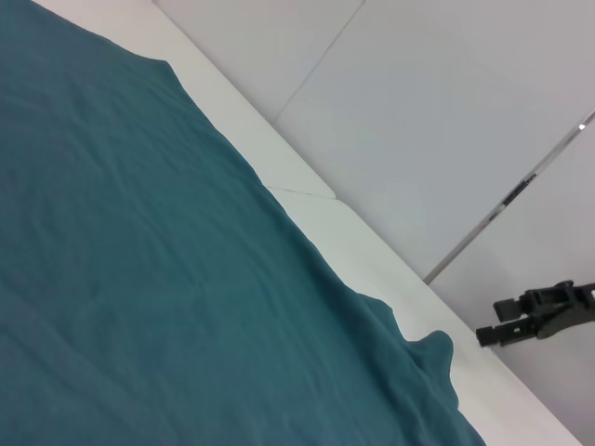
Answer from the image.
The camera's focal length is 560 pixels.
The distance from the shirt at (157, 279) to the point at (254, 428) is 4.7 in.
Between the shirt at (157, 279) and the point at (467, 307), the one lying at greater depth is the point at (467, 307).
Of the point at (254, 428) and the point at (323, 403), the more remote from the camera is the point at (323, 403).
